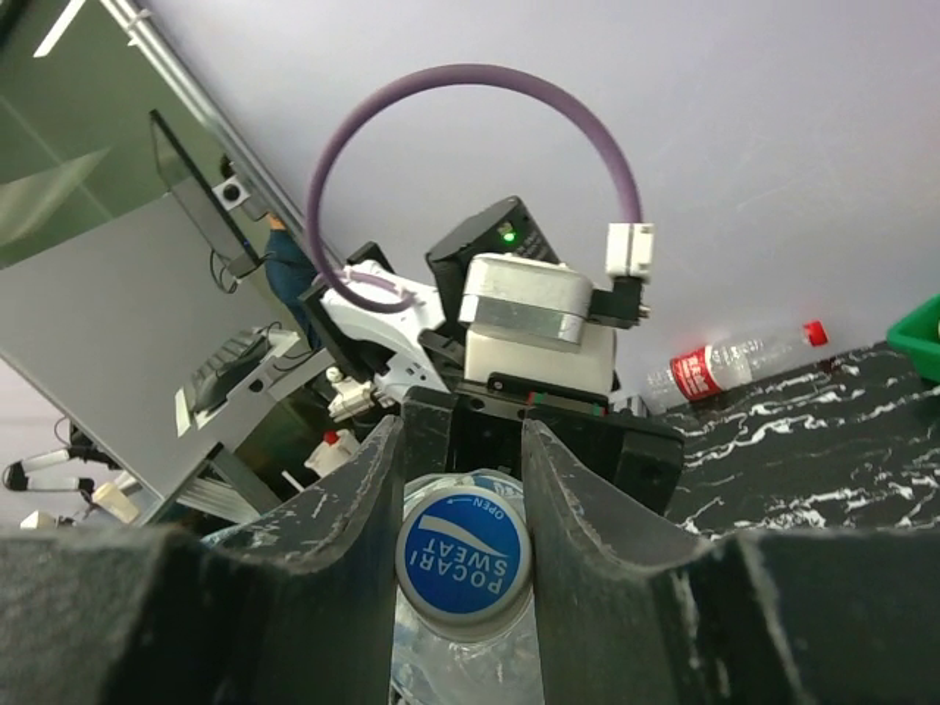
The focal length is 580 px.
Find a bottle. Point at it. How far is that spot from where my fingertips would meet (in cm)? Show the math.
Where the fingertips would meet: at (468, 433), depth ≈ 14.9 cm
Bottle: at (723, 366), depth ≈ 75.1 cm
Ahead = object depth − fingertip depth = 75.1 − 14.9 = 60.2 cm
Right of the fingertips ≈ 32.6 cm
Down from the fingertips ≈ -0.9 cm
Distance = √(ahead² + right² + down²) = √(60.2² + 32.6² + (-0.9)²) = 68.5 cm
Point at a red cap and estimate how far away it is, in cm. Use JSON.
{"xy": [814, 329], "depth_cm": 70.9}
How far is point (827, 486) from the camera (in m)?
0.568
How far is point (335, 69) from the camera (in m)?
0.731
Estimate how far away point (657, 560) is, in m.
0.063
